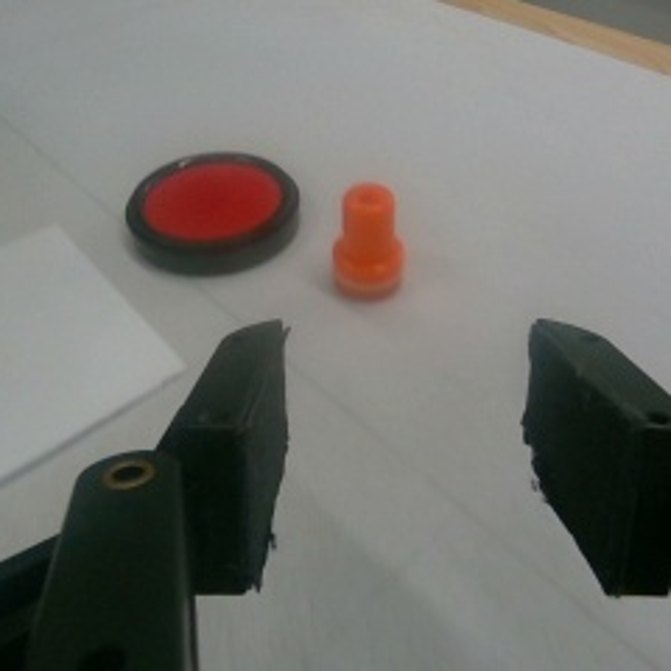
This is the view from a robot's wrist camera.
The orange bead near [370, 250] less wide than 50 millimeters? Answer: Yes.
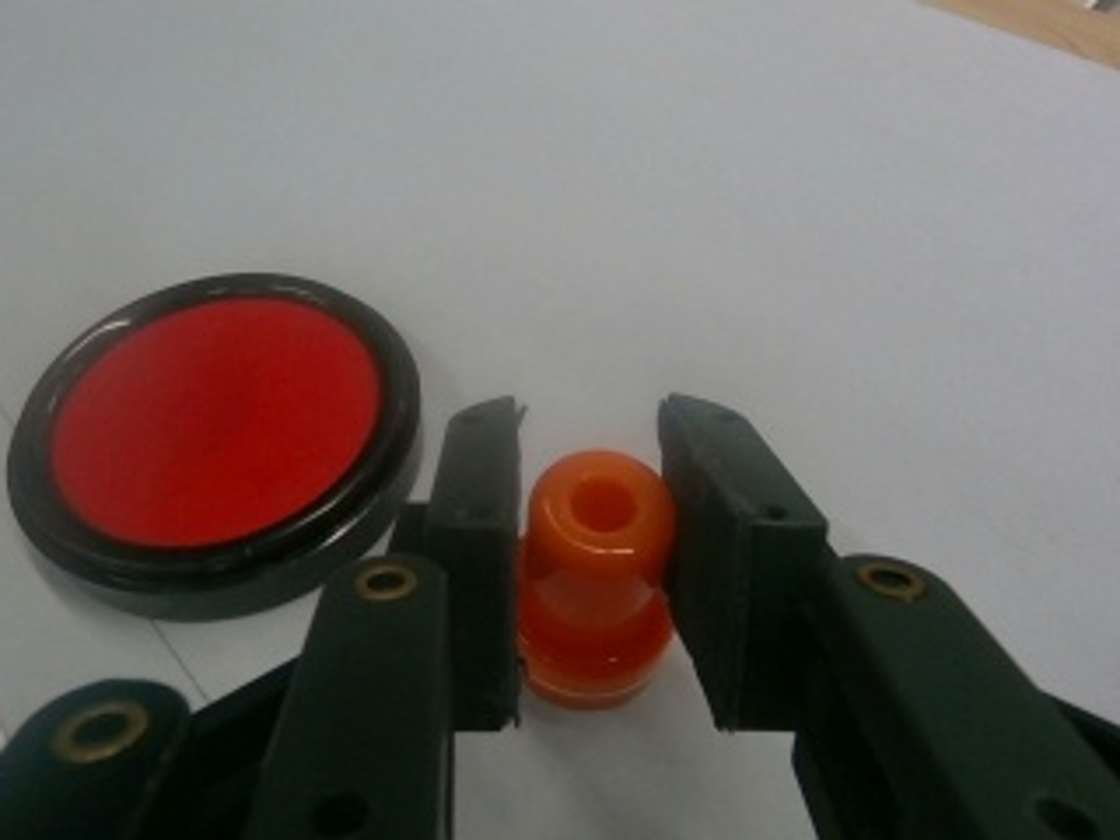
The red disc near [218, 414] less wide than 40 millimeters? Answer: No.
